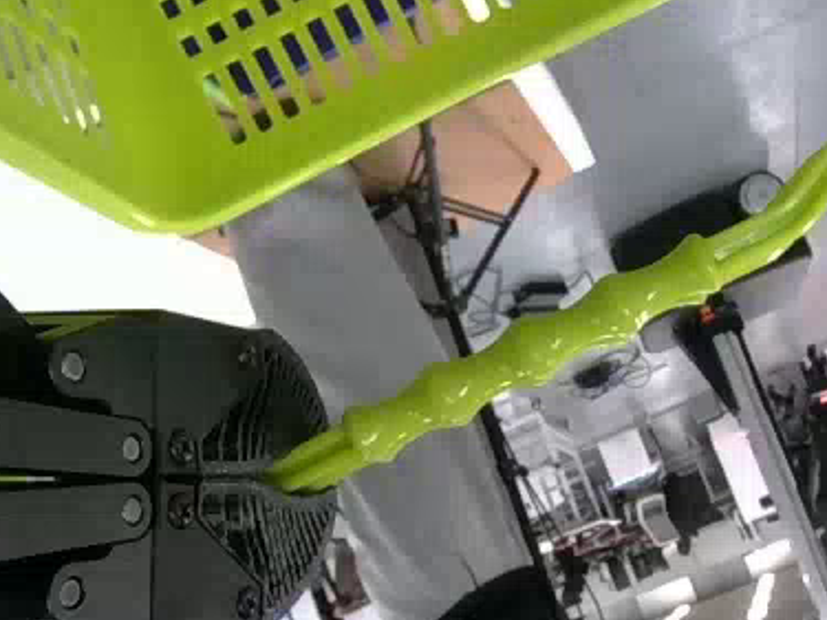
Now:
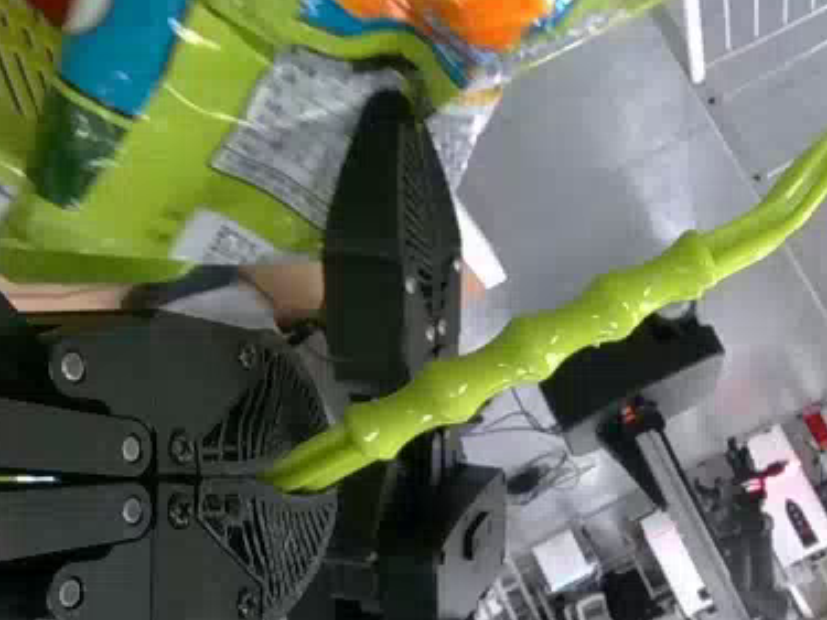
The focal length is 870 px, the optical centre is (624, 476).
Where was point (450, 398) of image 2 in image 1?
moved
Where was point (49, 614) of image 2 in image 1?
on the gripper
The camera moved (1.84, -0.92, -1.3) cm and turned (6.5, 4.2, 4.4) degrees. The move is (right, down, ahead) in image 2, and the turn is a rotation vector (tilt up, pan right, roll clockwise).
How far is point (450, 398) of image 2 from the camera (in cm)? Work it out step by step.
Same point in image 1: it moved, so can't triangulate
Estimated depth ≈ 15.5 cm
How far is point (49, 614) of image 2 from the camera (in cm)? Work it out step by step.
Same point in image 1: it moves with the camera, so can't triangulate
Estimated depth ≈ 12.3 cm
